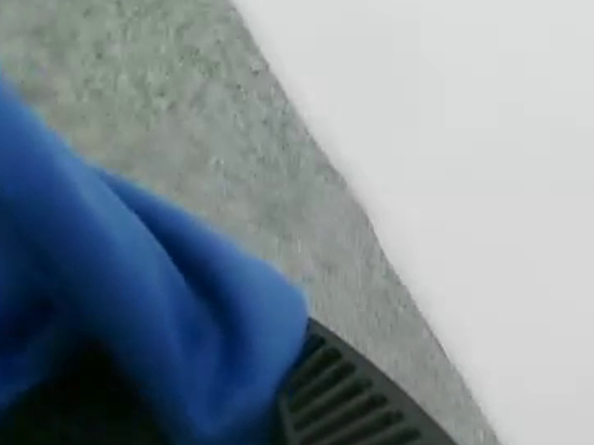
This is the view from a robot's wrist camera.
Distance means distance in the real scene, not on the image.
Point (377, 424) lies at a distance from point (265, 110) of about 226 millimetres.
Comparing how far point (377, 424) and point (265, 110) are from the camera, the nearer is point (377, 424).
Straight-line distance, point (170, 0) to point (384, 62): 89 millimetres.
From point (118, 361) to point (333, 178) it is 237 millimetres.
